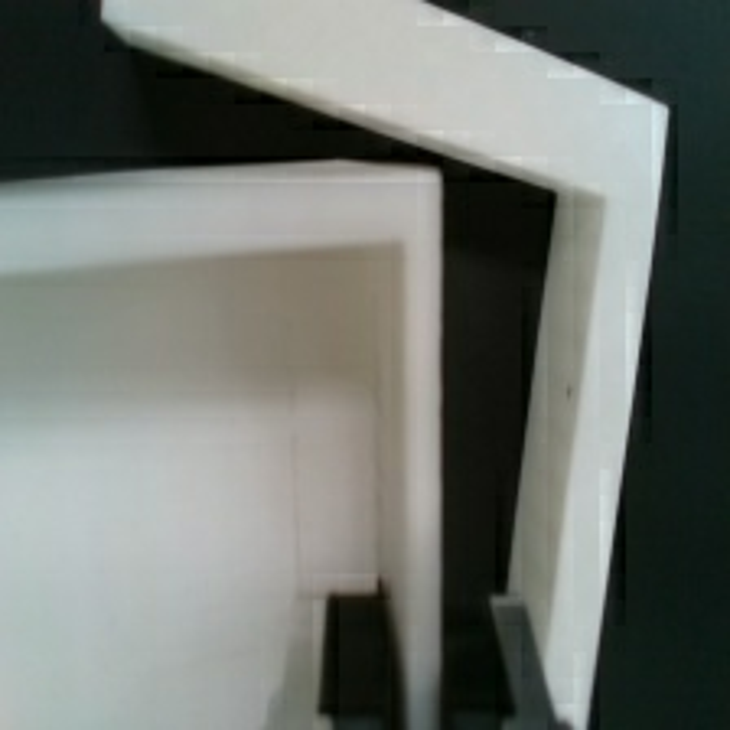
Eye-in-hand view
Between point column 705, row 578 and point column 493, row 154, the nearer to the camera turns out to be point column 493, row 154.
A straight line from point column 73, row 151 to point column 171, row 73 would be 3 centimeters long.
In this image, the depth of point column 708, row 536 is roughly 22 centimeters.
